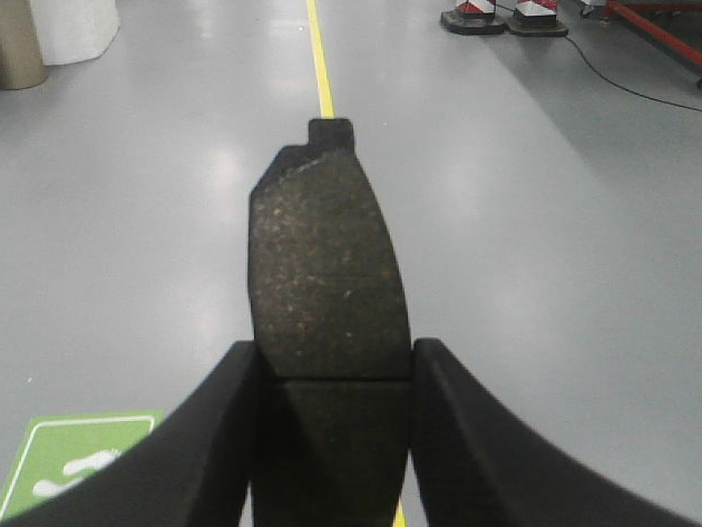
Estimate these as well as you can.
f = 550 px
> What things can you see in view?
A dark speckled object between black gripper fingers, a shiny grey floor with a yellow line, a green floor marking with a white footprint, red-and-white objects on black bases, a black cable, a red bar, and white and brownish objects at the top left.
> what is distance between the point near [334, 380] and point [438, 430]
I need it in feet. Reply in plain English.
I'd say 0.1 ft.
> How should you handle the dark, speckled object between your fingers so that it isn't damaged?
Grip it firmly but gently, without squeezing hard.
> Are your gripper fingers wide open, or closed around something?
Closed around something
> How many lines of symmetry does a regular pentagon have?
Five
